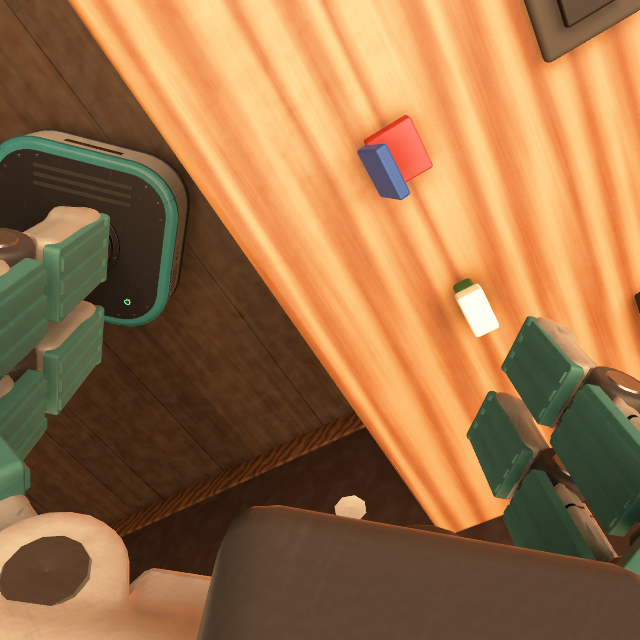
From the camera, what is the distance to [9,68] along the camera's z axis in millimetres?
1269

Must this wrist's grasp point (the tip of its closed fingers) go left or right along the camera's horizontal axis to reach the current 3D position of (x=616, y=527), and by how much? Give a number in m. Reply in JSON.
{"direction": "right", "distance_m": 0.063}

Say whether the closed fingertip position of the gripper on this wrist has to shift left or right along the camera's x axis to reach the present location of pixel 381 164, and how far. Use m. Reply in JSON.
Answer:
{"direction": "right", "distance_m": 0.064}

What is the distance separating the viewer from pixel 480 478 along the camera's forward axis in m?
0.794

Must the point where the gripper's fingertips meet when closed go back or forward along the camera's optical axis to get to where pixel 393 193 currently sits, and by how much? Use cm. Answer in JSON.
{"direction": "forward", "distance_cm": 35.7}

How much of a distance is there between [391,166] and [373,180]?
0.154ft

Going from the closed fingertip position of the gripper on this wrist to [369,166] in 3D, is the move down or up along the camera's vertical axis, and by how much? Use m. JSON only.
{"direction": "up", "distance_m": 0.166}

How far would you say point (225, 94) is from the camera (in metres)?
0.527

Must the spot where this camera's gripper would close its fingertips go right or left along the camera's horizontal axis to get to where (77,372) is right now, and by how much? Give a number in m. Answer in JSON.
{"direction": "left", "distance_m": 0.063}

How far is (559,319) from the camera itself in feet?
2.160

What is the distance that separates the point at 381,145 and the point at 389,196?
0.191 feet

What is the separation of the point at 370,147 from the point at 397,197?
2.24 inches

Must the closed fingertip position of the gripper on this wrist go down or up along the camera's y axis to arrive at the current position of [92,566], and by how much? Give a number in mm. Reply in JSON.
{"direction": "down", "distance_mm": 19}

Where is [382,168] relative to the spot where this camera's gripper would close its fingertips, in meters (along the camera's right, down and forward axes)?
(0.065, -0.155, 0.341)

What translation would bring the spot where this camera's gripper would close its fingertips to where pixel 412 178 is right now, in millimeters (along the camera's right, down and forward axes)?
(105, -161, 396)

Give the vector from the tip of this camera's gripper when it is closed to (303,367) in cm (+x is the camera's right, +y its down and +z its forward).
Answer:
(-5.4, 15.9, 155.7)

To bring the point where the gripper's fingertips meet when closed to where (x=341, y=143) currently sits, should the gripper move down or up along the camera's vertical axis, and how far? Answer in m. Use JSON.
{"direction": "up", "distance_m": 0.202}

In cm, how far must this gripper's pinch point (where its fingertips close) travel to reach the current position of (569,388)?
7.2

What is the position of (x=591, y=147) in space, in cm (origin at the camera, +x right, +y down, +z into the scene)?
(30.4, -19.3, 55.5)

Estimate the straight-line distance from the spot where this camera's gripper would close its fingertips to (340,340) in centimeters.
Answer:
52.3
